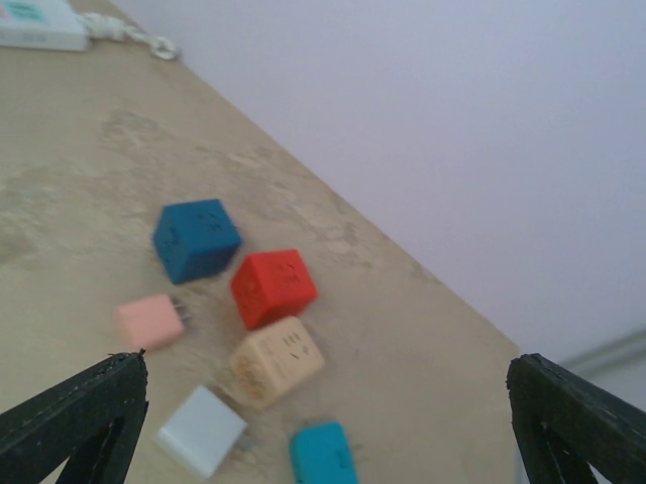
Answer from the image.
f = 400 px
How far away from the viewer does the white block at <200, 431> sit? around 29.7 centimeters
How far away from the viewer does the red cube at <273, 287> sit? around 37.5 centimeters
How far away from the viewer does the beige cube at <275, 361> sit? around 33.1 centimeters
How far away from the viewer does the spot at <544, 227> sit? around 51.7 centimeters
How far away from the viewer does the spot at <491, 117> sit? around 47.6 centimeters
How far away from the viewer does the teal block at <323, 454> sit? around 34.7 centimeters
